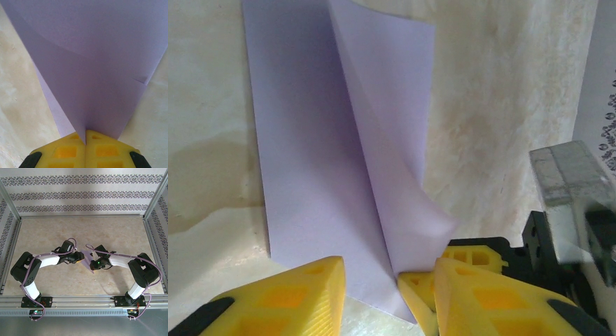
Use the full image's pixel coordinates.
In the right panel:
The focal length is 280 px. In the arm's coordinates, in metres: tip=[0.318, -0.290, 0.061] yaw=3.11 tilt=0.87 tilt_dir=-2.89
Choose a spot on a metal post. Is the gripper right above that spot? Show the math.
Metal post: at (567, 175)
Spot straight below the gripper: (312, 230)
Offset right in the picture ≈ 0.063 m
Offset up in the picture ≈ 0.028 m
Picture right, in the arm's axes = (cos(yaw), sin(yaw)) = (cos(3.11), sin(3.11)) = (-1.000, 0.032)
Picture up, in the arm's axes = (-sin(yaw), cos(yaw)) = (-0.032, -1.000)
Move = offset right × picture right + offset up × picture up = 0.063 × (-1.000, 0.032) + 0.028 × (-0.032, -1.000) = (-0.064, -0.026) m
Target = tip + move = (0.318, -0.290) + (-0.064, -0.026) = (0.254, -0.316) m
Distance to move = √((-0.064)² + (-0.026)²) = 0.069 m
Lined up (within 0.02 m)? 0.069 ≥ 0.02, so no
